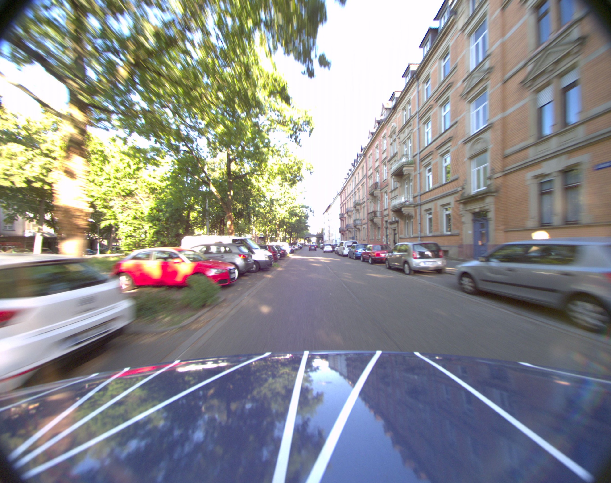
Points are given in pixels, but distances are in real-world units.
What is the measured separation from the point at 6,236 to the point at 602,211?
194 ft

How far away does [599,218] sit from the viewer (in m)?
7.11

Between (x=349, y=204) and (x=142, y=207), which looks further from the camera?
(x=349, y=204)

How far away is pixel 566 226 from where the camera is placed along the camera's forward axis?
8201 mm

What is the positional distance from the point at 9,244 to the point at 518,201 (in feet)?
176

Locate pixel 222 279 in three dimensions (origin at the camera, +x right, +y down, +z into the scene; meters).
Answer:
(-2.69, 1.14, 6.88)

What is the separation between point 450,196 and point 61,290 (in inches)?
706

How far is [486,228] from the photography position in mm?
11827

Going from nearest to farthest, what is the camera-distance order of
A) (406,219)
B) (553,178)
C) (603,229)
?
1. (603,229)
2. (553,178)
3. (406,219)

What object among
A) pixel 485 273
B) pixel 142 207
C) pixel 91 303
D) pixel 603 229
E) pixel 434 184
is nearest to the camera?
pixel 91 303

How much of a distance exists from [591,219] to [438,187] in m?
9.06

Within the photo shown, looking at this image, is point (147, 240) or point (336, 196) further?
point (336, 196)

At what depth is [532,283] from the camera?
4.18 m

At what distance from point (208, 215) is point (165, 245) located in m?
7.35

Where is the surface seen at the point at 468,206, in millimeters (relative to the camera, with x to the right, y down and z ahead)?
(9534, -2180, 12614)

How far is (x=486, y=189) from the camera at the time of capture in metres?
11.3

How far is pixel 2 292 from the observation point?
206 centimetres

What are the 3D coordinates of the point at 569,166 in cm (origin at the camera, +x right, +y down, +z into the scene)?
(968, -283, 789)

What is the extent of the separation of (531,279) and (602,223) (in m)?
6.14

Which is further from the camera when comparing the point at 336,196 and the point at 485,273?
the point at 336,196

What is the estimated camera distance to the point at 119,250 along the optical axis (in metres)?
22.3

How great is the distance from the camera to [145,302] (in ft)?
15.6

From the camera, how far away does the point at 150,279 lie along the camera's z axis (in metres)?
6.70
